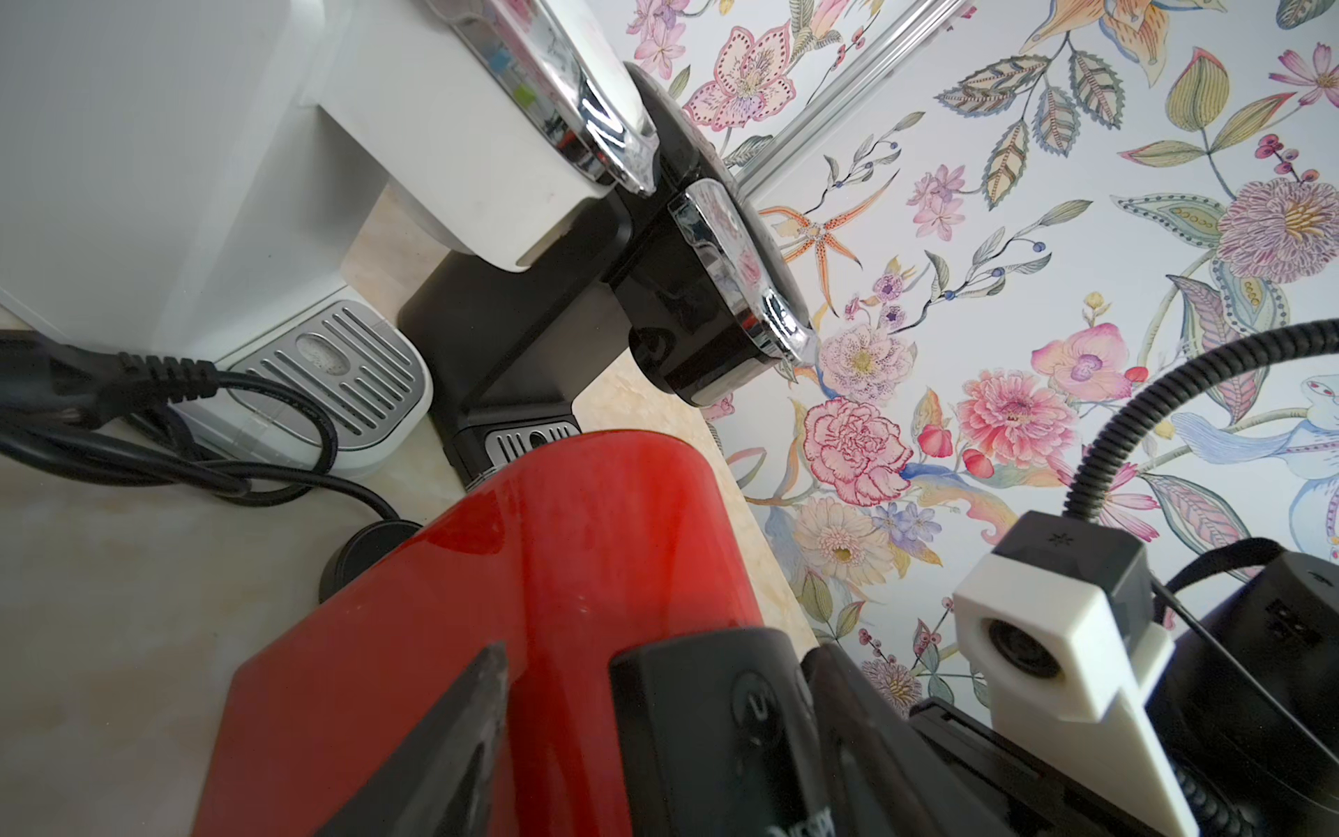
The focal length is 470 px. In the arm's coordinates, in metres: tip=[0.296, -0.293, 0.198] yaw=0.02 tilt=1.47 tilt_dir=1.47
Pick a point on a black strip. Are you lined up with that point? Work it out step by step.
Black strip: pixel (694, 724)
Spot straight below the gripper: (664, 673)
Gap right in the image ≈ 0.000 m
Gap up in the image ≈ -0.012 m
Image right, in the arm's axes = (cos(yaw), sin(yaw)) = (cos(0.02), sin(0.02)) = (1.000, 0.020)
Image up, in the arm's axes = (-sin(yaw), cos(yaw)) = (-0.020, 1.000)
Move = gap right * image right + gap up * image up = 0.000 * (1.000, 0.020) + (-0.012) * (-0.020, 1.000) = (0.000, -0.012) m
New position = tip + move = (0.296, -0.293) + (0.000, -0.012) = (0.296, -0.305) m
Distance to move = sqrt(0.000^2 + (-0.012)^2) = 0.012 m
Lined up (within 0.02 m)? 0.012 < 0.02, so yes
